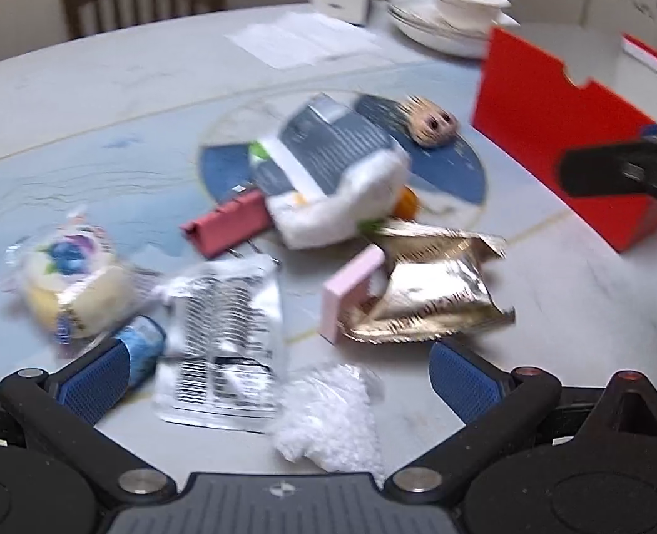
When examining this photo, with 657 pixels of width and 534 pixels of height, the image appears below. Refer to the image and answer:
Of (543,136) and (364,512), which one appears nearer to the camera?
(364,512)

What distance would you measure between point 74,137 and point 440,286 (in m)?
0.358

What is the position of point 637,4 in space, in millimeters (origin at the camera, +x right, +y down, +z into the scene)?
(1398, -1091, 1479)

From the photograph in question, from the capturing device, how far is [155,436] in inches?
8.28

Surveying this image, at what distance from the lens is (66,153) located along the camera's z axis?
36.8 centimetres

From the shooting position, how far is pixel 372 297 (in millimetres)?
251

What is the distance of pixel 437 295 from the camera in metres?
0.242

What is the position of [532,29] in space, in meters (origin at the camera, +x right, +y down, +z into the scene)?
(0.215, -0.235, 0.401)

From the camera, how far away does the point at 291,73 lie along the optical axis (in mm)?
500

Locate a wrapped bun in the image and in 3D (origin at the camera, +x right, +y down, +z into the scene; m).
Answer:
(74, 280), at (-0.131, 0.009, 0.217)

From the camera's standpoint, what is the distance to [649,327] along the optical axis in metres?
0.282

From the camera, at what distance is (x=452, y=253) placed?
0.257m

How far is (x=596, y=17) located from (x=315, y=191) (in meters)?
2.187

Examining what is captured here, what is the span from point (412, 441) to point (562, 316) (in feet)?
0.460

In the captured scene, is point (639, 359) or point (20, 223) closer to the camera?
point (639, 359)

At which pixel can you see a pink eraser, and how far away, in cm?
[352,290], 23.7 cm

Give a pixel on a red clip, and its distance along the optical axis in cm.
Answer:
(227, 221), 29.2 cm

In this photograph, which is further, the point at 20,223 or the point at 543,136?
the point at 543,136

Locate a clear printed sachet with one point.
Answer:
[224, 327]

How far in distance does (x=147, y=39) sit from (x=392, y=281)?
1.772 feet

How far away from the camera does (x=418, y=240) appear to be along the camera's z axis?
27.0 cm

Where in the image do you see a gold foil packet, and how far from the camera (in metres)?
(430, 293), 0.243 metres

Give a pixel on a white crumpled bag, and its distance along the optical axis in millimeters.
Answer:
(327,387), 212 millimeters
